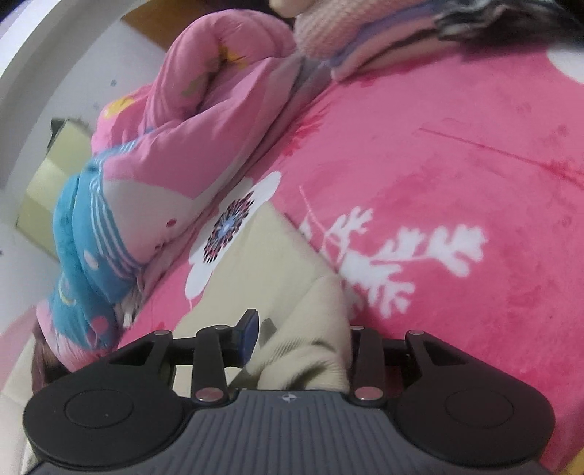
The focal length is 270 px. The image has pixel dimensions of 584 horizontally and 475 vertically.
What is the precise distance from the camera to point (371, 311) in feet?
0.457

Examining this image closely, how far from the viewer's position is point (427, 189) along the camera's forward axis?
16.4cm

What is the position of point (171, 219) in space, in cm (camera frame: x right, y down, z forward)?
(-23.6, -6.1, 50.3)

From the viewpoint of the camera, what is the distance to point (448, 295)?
114 millimetres

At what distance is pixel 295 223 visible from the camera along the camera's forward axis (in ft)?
0.846

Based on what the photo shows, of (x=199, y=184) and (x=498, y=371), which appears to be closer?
(x=498, y=371)

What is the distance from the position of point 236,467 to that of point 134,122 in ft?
2.440

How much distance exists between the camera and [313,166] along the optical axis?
1.077ft

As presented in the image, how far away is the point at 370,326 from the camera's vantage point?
13.5 cm

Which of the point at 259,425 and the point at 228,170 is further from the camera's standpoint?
the point at 228,170

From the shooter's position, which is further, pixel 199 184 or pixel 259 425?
pixel 199 184

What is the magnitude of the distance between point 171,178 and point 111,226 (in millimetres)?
173

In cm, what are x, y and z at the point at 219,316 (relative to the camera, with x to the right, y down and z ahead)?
(-5.4, 5.2, 20.1)

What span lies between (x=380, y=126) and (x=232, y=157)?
11.10 inches

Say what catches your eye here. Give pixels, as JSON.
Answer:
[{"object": "beige garment", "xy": [306, 347]}]

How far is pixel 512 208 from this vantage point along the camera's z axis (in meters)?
0.110

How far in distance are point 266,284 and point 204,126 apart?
0.340 meters

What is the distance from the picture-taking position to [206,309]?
0.733 ft
